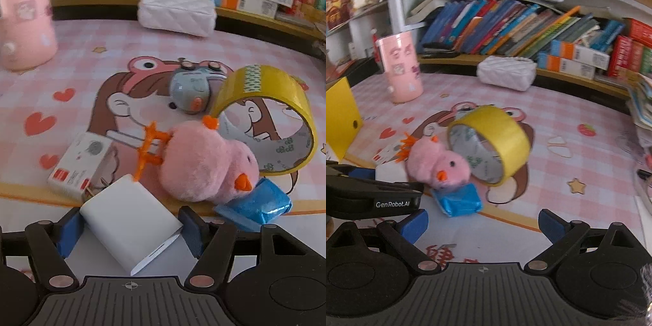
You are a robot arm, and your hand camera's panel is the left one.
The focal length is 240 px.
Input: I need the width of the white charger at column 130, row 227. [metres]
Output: About 0.041 metres, judging by the image.
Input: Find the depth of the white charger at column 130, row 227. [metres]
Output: About 0.129 metres from the camera.
